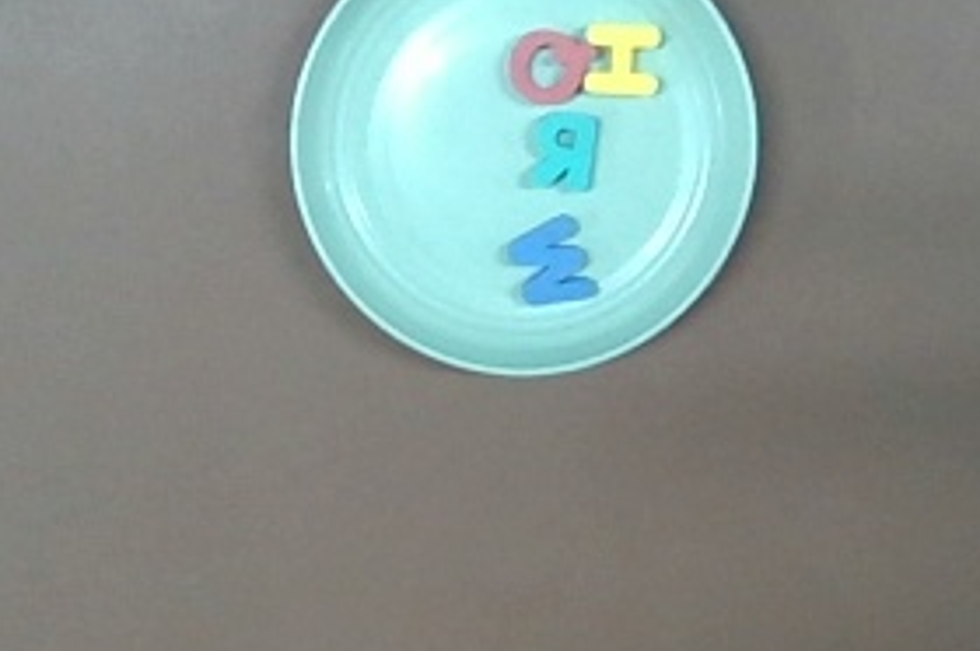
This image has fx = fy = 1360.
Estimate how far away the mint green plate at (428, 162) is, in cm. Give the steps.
Actual span ≈ 19.8 cm
Opposite edges: (292, 141), (754, 141)
Apparent span = 754 - 292 = 462 px
Distance = focal length · actual span / apparent span = 1360 · 19.8 / 462 = 58.3 cm
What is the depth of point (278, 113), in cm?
60.7
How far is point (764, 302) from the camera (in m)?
0.615
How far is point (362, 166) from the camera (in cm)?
60.0
